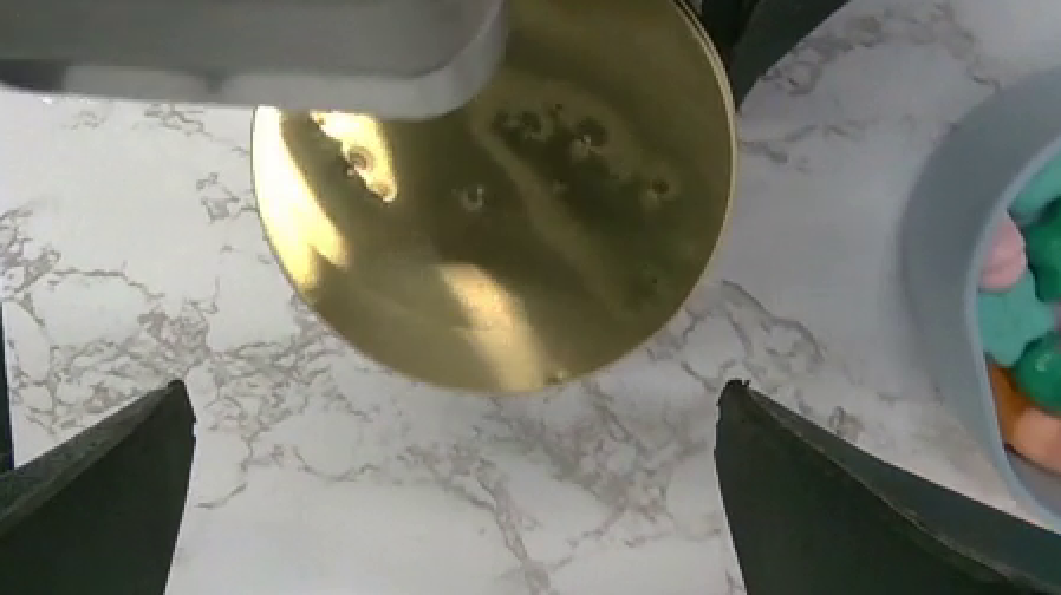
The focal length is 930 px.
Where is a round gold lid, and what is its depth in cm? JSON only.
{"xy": [506, 244], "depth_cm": 15.8}
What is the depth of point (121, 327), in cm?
25.0
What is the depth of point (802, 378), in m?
0.236
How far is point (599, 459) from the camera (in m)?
0.251
